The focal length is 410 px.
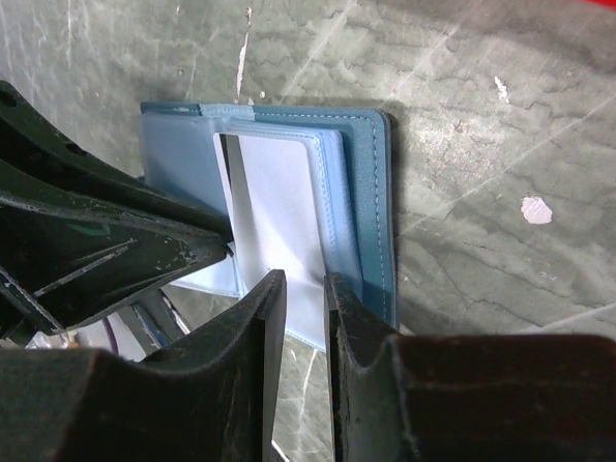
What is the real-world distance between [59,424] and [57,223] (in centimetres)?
17.3

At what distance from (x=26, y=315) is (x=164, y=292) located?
0.138 metres

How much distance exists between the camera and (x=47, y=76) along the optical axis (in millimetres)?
352

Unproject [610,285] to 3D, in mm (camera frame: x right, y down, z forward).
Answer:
(69, 12, 90)

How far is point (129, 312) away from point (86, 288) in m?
0.219

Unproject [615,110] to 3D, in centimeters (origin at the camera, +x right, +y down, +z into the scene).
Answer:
(6.2, -2.4, 7.9)

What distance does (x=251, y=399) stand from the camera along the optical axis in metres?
0.075

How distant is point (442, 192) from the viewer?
0.113 m

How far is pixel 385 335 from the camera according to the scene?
0.278 ft

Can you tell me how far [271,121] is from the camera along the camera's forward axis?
0.149 metres

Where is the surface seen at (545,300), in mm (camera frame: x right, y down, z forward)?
(61, 18, 102)

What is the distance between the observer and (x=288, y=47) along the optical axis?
13.8 cm

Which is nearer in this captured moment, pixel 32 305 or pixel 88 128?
pixel 32 305

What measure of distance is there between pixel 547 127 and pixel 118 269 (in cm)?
17.8

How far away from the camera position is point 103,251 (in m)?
0.184

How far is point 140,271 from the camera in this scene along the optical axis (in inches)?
7.51

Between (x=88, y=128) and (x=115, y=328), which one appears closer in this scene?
(x=88, y=128)

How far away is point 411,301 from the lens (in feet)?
0.445

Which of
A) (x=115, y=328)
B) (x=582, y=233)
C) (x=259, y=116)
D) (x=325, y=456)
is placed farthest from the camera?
(x=115, y=328)

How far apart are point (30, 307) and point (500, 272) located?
0.189 metres

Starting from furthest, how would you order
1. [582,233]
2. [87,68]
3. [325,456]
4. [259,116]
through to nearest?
[87,68]
[325,456]
[259,116]
[582,233]

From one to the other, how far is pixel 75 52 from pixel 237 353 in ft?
0.972

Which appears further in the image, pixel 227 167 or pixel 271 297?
pixel 227 167
